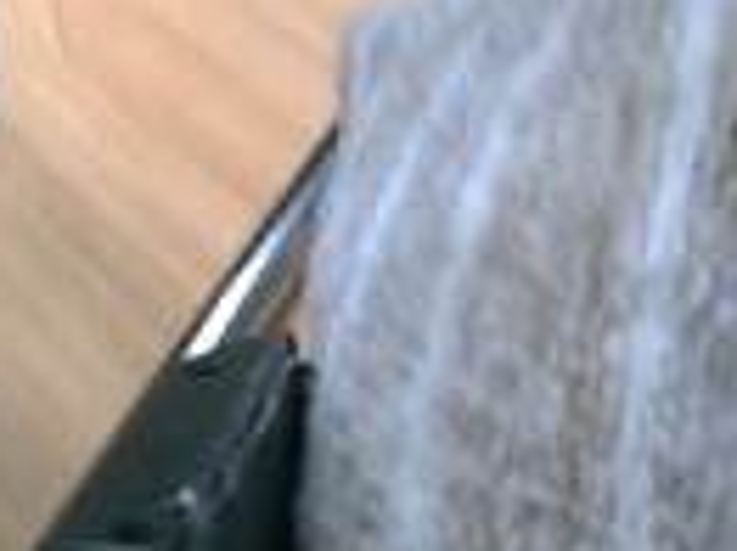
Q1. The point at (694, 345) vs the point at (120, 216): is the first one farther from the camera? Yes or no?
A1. no

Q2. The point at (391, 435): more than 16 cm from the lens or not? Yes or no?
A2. no

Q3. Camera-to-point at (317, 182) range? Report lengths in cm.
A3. 22.2 cm

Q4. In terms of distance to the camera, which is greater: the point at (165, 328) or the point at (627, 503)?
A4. the point at (165, 328)

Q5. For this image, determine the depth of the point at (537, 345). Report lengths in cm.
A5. 7.9 cm

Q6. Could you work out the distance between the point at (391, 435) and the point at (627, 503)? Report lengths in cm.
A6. 1.9 cm

